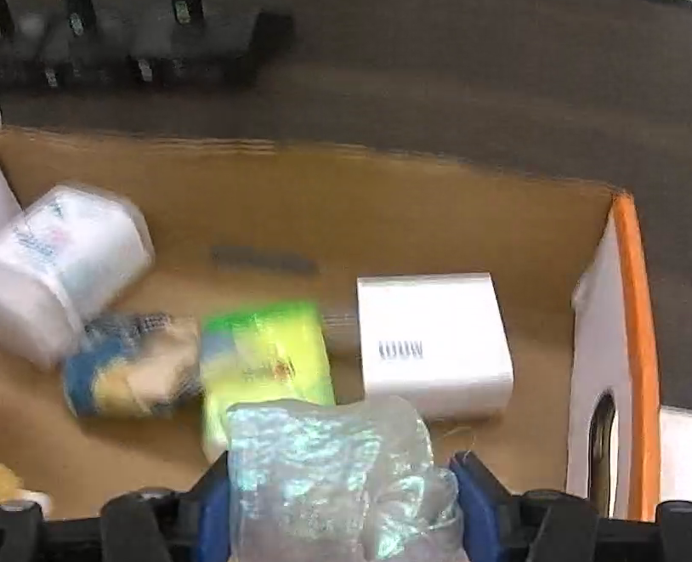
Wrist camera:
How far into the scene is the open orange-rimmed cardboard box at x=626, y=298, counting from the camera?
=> approx. 20.0 cm
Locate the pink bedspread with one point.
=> no pink bedspread visible
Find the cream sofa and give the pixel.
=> not found
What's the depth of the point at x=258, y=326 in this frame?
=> approx. 25.2 cm
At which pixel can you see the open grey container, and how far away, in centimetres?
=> no open grey container in this image
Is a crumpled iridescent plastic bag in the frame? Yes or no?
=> yes
